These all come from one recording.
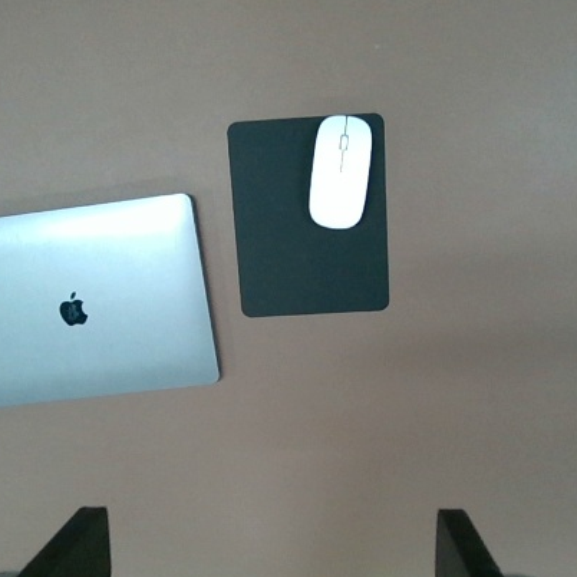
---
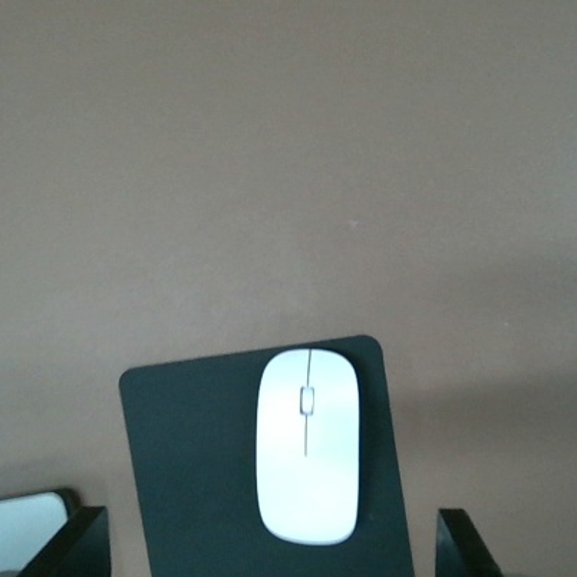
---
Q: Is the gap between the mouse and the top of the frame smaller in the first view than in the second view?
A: yes
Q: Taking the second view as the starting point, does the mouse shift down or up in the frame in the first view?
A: up
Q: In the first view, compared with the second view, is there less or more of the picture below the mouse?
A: more
